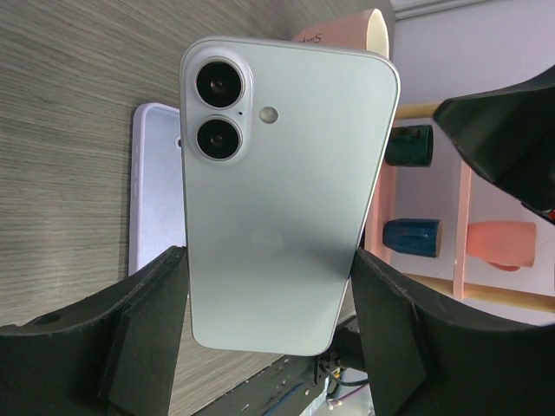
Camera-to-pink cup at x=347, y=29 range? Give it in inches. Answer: I'd say 13.2 inches.
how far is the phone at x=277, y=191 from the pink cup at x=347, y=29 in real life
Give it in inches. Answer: It comes to 11.1 inches.
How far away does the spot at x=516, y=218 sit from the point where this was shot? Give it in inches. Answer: About 26.9 inches.
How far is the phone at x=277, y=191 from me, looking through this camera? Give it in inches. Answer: Looks like 4.8 inches.
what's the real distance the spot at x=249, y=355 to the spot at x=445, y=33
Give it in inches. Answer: Close to 34.0 inches.
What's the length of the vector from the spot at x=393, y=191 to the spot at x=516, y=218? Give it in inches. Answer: Approximately 9.9 inches.
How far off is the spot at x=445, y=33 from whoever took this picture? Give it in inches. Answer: 32.4 inches.
